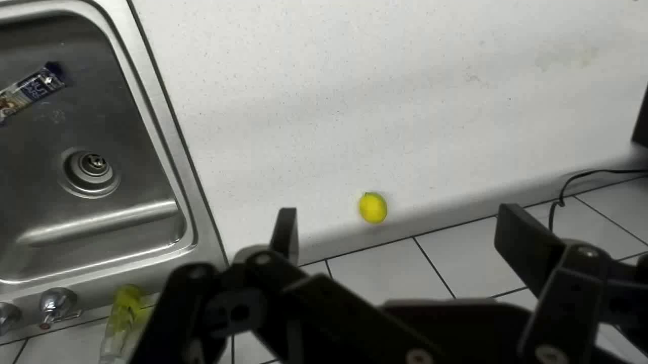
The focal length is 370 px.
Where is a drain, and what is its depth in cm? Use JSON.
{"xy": [91, 176], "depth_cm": 76.2}
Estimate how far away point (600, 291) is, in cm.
8.6
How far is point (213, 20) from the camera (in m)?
0.539
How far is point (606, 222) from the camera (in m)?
0.795
